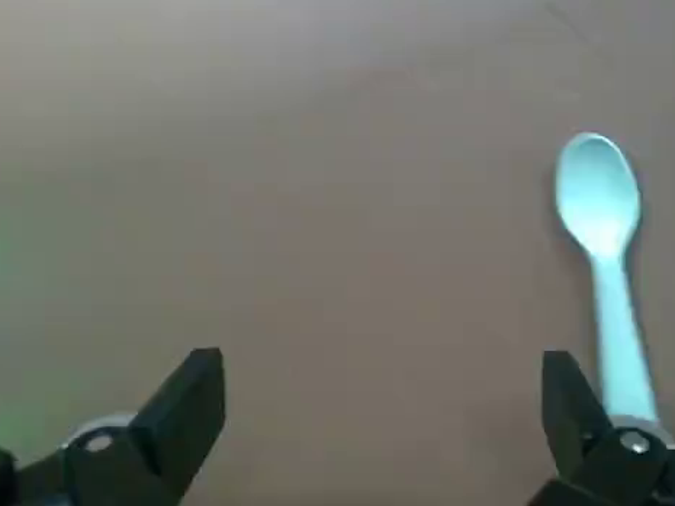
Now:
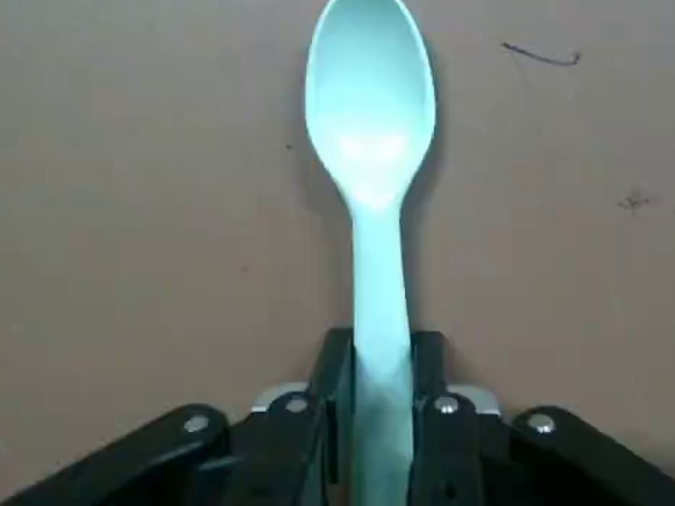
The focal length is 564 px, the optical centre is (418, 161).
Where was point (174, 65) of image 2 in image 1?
[474, 185]
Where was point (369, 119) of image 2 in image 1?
[602, 204]
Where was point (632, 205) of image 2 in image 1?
out of view
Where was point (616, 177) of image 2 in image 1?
out of view
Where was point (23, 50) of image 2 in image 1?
[384, 186]
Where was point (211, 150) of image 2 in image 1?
[503, 231]
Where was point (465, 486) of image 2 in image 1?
on the gripper
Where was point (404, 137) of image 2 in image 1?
[626, 212]
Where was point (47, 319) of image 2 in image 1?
[417, 337]
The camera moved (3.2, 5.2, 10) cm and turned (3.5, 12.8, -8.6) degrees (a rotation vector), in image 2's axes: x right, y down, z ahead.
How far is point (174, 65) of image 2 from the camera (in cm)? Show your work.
Match in image 1: (474, 185)
Lens distortion: small
Without the rotation = (474, 185) rotated by (-3.5, -12.8, 8.6) degrees = (341, 218)
Parallax in x = 341 - 174 = 167 px
Pixels from centre = 341 - 418 = -77 px
Depth = (focal length × move right - pixels from centre × move ahead) / parallax = (564 × 3.2 - (-77) × 10) / 167 = (1804.8 - (-770)) / 167 = 2574.8 / 167 = 15.4 cm
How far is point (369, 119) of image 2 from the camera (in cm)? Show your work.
Match in image 1: (602, 204)
Lens distortion: small
Without the rotation = (602, 204) rotated by (-3.5, -12.8, 8.6) degrees = (461, 253)
Parallax in y = 253 - 119 = 134 px
Pixels from centre = 253 - 161 = 92 px
Depth = (focal length × move down - pixels from centre × move ahead) / parallax = (564 × 5.2 - 92 × 10) / 134 = (2932.8 - 920) / 134 = 2012.8 / 134 = 15.0 cm
